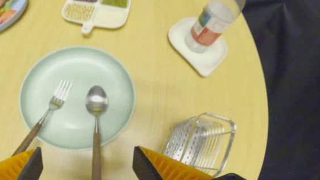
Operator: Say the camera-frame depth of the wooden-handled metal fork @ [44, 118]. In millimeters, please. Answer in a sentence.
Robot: The depth at the wooden-handled metal fork @ [44, 118] is 237 millimeters.
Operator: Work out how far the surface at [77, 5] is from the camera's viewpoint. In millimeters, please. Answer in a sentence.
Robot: Measured from the camera, the surface at [77, 5] is 358 millimeters away.
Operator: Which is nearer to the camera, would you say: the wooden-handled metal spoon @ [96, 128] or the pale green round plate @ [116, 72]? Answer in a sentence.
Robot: Measured from the camera, the closer of the wooden-handled metal spoon @ [96, 128] and the pale green round plate @ [116, 72] is the wooden-handled metal spoon.
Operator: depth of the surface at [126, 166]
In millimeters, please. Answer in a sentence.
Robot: The depth of the surface at [126, 166] is 273 millimeters.
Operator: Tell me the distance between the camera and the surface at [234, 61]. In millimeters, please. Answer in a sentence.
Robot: The depth at the surface at [234, 61] is 440 millimeters.
